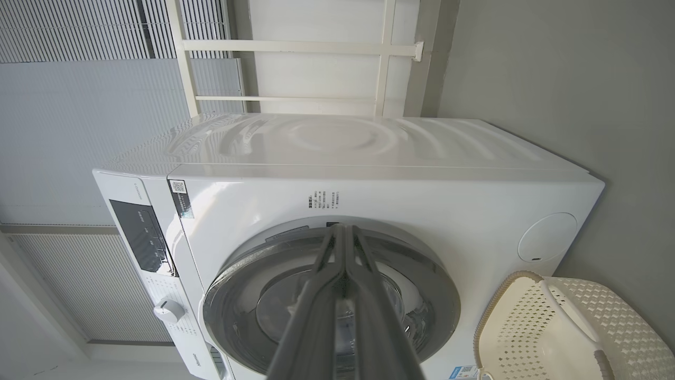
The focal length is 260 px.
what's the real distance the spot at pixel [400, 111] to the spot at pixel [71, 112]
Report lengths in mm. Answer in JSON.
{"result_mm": 1559}
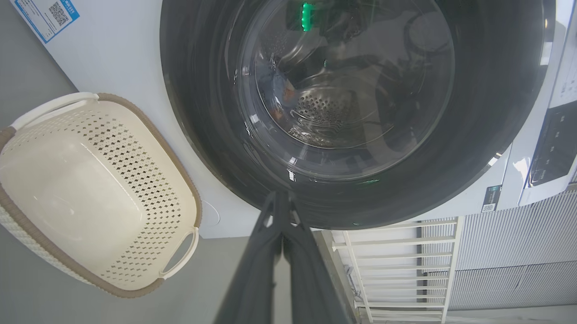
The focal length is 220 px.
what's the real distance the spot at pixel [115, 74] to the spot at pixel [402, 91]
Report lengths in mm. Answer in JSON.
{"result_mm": 455}
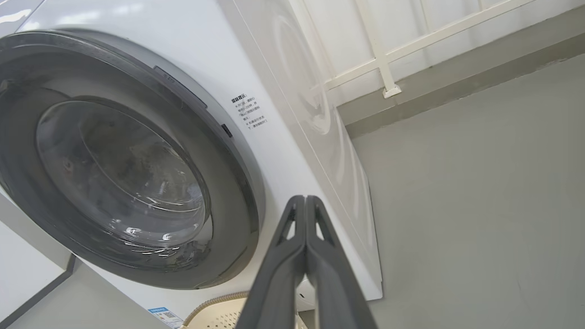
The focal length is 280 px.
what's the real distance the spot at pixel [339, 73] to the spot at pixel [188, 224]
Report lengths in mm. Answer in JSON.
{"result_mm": 848}
